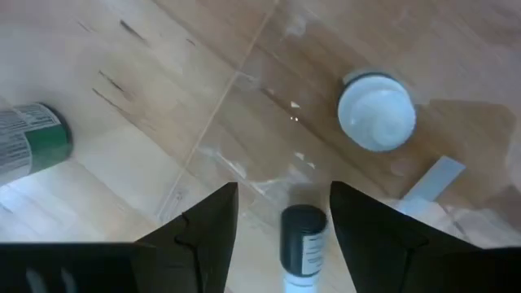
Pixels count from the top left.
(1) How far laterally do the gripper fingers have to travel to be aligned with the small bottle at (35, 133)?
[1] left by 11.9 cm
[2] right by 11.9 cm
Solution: 1
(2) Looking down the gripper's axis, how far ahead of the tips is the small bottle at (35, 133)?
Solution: 2.3 cm.
